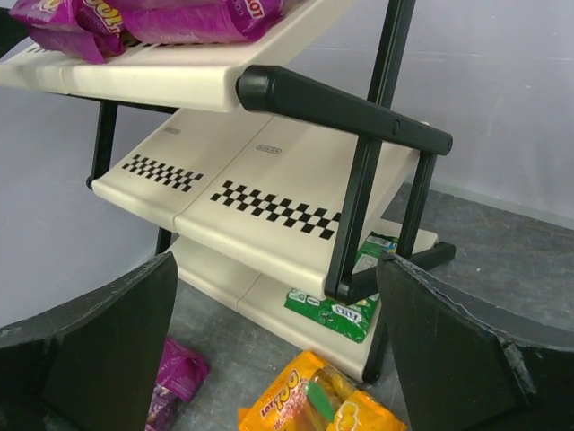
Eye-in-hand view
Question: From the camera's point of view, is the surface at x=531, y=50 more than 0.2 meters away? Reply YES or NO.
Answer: YES

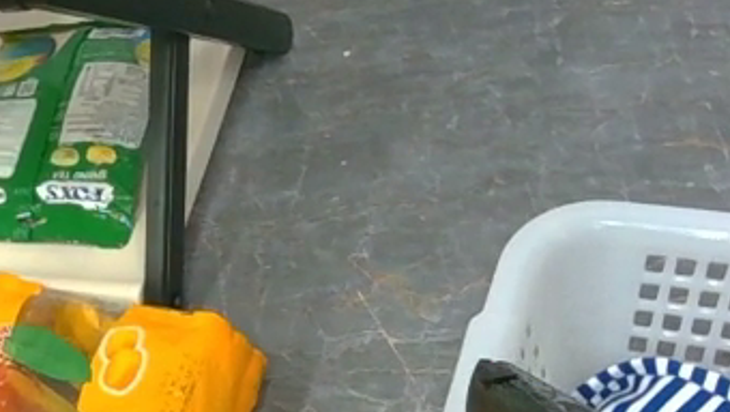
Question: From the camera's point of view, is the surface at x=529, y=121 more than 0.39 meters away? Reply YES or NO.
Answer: YES

